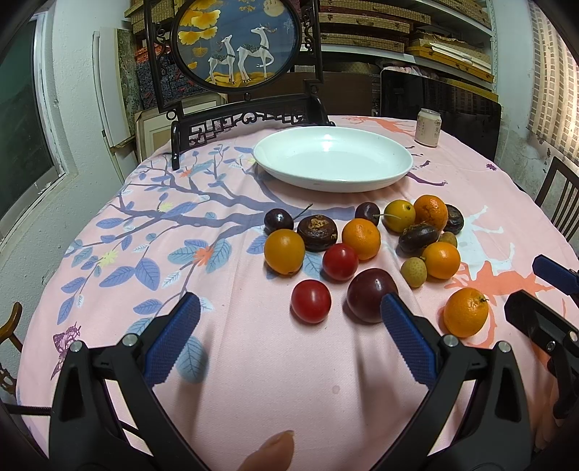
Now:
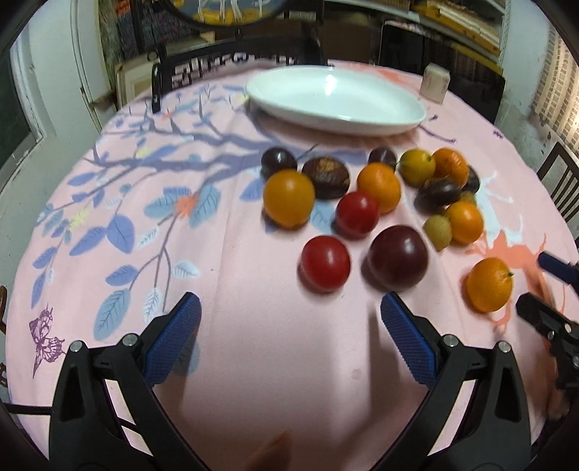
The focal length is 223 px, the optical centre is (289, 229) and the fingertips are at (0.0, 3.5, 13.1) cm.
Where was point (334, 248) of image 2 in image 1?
[317, 289]
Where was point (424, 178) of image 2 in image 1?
[405, 225]
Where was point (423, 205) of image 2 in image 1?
[403, 249]
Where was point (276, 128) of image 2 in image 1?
[279, 189]
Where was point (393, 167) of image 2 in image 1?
[376, 219]
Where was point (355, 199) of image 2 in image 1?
[337, 251]
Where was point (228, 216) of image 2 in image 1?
[237, 265]
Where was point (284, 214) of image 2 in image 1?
[280, 264]
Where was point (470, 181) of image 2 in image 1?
[453, 221]
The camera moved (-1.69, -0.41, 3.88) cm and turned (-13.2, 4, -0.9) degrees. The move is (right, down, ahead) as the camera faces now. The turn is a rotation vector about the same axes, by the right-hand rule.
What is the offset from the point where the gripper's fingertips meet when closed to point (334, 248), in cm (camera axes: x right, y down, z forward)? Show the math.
Match in image 1: (317, 289)
Lens distortion: small
Without the rotation = (317, 289) rotated by (13.2, -4, 0.9) degrees = (300, 236)
Parallax in x = 300 − 334 = -34 px
Pixels from centre = 300 − 289 = 11 px
Depth = (focal length × move right − pixels from centre × move ahead) ÷ parallax = (223 × (-1.69) − 11 × 3.88) ÷ (-34) = (-376.87 − 42.68) ÷ (-34) = -419.55 ÷ (-34) = 12.3 cm
Right of the camera = (x − centre x) × depth ÷ focal length = (334 − 289) × 12.3 ÷ 223 = 2.5 cm
Down from the camera = (y − centre y) × depth ÷ focal length = (248 − 229) × 12.3 ÷ 223 = 1.0 cm
From the fingertips = (right, down, depth) − fingertips = (2.5, 1.0, 12.3) − (0.0, 3.5, 13.1) = (2.5, -2.5, -0.8) cm
If I closed now, would that point be between the fingertips? no
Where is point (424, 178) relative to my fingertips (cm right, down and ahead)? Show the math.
Match in image 1: (405, 225)
Lens distortion: too large to triangulate
Depth ≈ 17.4 cm
Right of the camera ≈ 12.4 cm
Down from the camera ≈ -4.7 cm
From the fingertips = (right, down, depth) − fingertips = (12.4, -4.7, 17.4) − (0.0, 3.5, 13.1) = (12.4, -8.2, 4.3) cm
If I closed now, would that point be between the fingertips? no
